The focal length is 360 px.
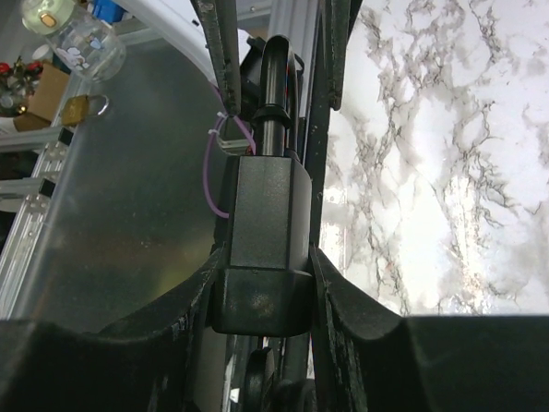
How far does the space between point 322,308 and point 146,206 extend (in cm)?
57.3

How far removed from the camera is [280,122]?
11.5cm

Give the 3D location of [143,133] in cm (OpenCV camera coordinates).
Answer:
(-24.6, -13.6, 68.8)

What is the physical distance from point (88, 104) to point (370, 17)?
590 millimetres

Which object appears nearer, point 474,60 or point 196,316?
point 196,316

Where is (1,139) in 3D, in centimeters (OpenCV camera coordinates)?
(-61.9, -15.2, 83.1)

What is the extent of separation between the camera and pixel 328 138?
0.54 meters

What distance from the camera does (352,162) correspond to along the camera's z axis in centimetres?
50.7

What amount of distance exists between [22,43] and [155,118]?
2.14m

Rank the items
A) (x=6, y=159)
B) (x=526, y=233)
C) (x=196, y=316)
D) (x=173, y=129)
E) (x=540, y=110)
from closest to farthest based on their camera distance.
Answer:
(x=196, y=316), (x=526, y=233), (x=540, y=110), (x=173, y=129), (x=6, y=159)

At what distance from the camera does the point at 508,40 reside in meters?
0.49

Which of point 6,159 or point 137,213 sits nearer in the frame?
point 137,213

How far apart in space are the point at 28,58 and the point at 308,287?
2.63 metres

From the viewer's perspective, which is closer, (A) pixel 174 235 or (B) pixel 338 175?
(B) pixel 338 175

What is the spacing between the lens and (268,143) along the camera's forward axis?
110 millimetres

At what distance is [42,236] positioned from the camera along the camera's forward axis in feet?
2.25

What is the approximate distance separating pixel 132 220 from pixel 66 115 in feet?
1.06

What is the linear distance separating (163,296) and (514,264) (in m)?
0.42

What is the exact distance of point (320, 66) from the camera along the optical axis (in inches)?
23.48

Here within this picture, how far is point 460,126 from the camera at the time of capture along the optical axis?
46.8 centimetres

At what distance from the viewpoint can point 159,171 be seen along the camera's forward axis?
0.64m

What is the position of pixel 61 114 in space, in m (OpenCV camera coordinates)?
(-0.463, -0.199, 0.794)

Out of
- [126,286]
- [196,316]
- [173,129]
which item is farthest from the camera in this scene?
[173,129]
